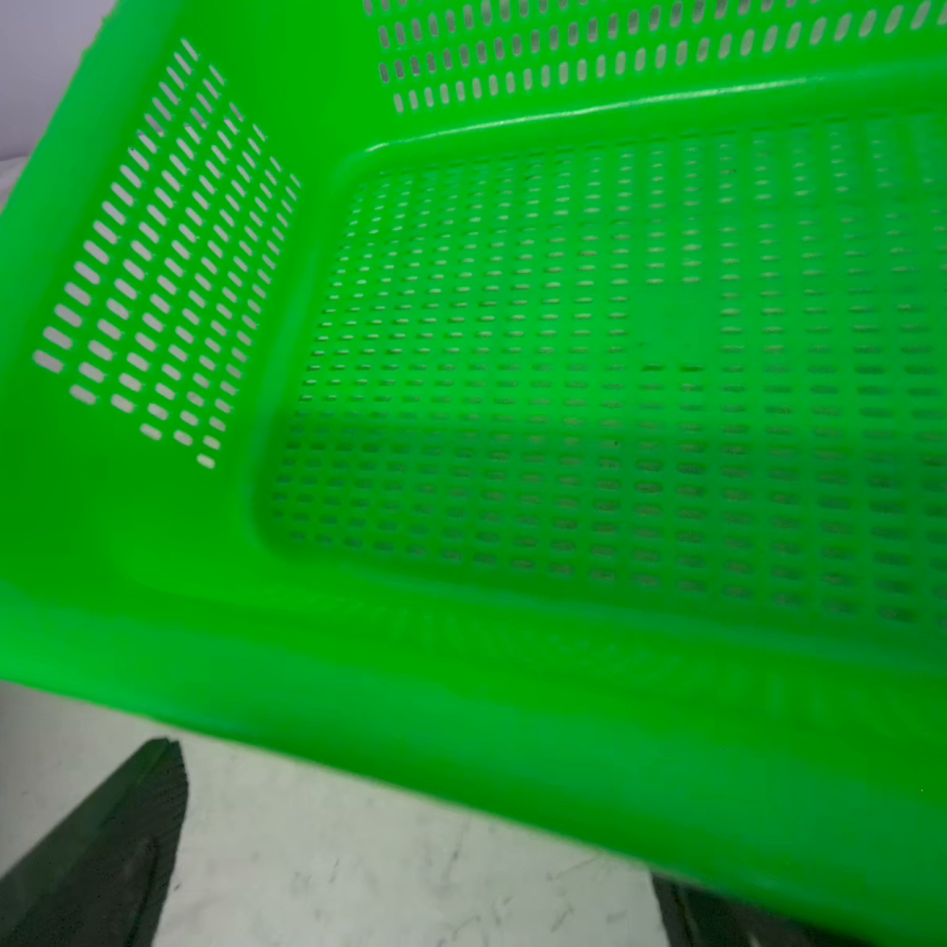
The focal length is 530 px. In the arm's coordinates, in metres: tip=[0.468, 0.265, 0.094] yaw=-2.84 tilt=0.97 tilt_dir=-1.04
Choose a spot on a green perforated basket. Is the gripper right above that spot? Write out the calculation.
Green perforated basket: pixel (540, 416)
Spot straight below the gripper: (472, 753)
Offset right in the picture: about 0.032 m
Offset up in the picture: about 0.098 m
Picture right, in the arm's axes = (cos(yaw), sin(yaw)) = (cos(-2.84), sin(-2.84)) = (-0.955, -0.297)
Picture up, in the arm's axes = (-sin(yaw), cos(yaw)) = (0.297, -0.955)
Move = offset right * picture right + offset up * picture up = 0.032 * (-0.955, -0.297) + 0.098 * (0.297, -0.955) = (-0.001, -0.103) m
New position = tip + move = (0.468, 0.265) + (-0.001, -0.103) = (0.467, 0.162) m
Length of the move = sqrt((-0.001)^2 + (-0.103)^2) = 0.103 m
Lined up (within 0.02 m)? 0.103 >= 0.02, so no
